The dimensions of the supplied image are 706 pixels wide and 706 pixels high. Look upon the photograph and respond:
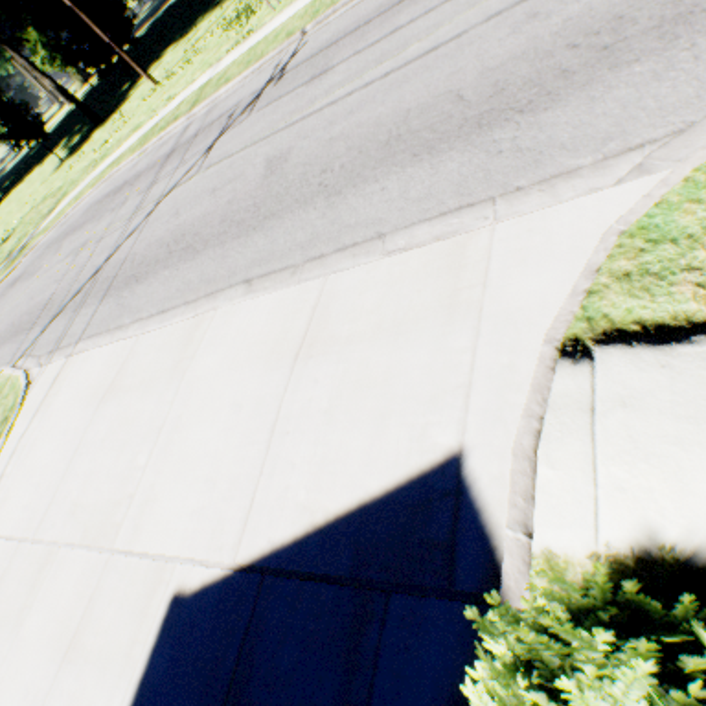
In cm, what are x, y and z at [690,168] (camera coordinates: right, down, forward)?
(242, -136, 422)

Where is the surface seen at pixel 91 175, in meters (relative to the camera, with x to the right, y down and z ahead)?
(-10.67, -7.27, 22.57)

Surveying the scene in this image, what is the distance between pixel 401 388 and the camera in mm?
4971

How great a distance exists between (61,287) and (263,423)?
38.3ft

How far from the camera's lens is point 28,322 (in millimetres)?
15220

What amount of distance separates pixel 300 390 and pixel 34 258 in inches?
738

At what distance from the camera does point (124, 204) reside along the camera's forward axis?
15.9m

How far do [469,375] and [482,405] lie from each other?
30cm

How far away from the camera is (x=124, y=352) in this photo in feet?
31.3

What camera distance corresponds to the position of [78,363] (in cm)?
1066

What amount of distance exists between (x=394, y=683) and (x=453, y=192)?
435cm

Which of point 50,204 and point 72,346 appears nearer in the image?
point 72,346

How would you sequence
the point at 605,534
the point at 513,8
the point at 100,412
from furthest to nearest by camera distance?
the point at 100,412, the point at 513,8, the point at 605,534

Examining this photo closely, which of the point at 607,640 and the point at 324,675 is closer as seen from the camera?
the point at 607,640

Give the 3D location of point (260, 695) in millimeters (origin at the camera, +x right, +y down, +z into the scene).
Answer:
(-659, 2310, 4390)

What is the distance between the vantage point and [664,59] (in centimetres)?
509

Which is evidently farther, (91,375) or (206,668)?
(91,375)

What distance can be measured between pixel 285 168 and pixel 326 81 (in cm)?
249

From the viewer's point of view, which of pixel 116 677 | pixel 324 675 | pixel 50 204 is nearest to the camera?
pixel 324 675

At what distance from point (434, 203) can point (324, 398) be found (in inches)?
94.2

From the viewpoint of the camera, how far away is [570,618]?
3.05 metres

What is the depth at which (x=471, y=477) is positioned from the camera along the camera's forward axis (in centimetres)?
415

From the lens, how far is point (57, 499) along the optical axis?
26.6 feet
